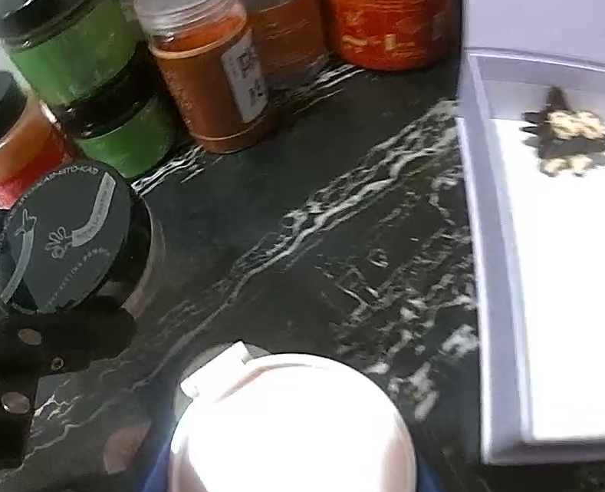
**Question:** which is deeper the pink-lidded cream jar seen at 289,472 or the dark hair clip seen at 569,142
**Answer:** The dark hair clip.

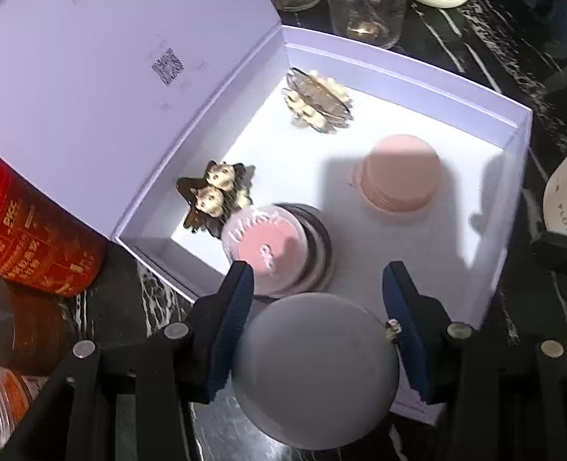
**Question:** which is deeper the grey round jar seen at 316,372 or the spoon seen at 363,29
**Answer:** The spoon.

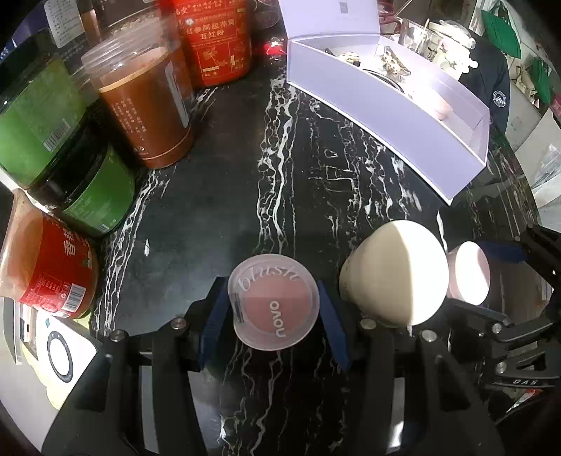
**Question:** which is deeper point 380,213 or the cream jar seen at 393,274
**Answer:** Point 380,213.

